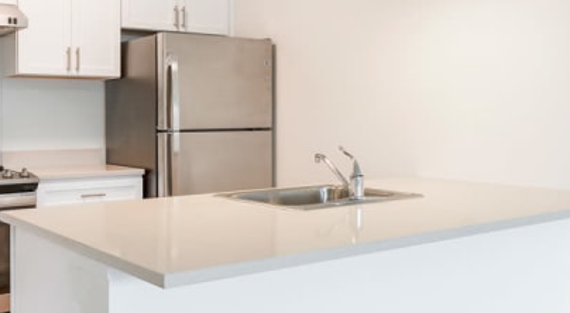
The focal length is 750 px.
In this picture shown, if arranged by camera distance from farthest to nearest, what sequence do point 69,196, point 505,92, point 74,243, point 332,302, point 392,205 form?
point 69,196
point 505,92
point 392,205
point 332,302
point 74,243

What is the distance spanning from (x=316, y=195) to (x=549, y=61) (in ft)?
3.64

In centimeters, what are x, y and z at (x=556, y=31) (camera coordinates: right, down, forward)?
(111, -51, 308)

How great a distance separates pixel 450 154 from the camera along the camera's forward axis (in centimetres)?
351

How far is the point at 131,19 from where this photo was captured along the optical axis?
451 cm

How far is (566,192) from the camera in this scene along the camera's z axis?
3.00m

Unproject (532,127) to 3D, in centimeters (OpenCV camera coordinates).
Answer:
(104, -12, 316)

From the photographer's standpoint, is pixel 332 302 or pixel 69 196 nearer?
pixel 332 302

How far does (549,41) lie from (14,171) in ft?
9.53

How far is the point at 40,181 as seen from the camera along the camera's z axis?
3.92m

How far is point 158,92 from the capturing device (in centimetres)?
419

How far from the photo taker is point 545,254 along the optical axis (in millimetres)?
2962

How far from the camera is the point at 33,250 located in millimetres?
2146

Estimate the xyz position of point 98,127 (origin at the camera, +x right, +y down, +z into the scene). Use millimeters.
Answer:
(-1185, -179, 4790)

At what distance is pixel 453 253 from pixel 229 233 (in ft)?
3.07

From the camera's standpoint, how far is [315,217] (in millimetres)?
2285

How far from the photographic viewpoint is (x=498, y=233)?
2.74 metres

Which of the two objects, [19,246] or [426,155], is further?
[426,155]

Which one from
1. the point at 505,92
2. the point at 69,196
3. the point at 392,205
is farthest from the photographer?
the point at 69,196

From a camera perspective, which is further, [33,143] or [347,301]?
[33,143]

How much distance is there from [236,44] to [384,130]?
3.63 ft

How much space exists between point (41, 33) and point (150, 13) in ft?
2.26

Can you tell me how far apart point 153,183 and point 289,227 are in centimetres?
229
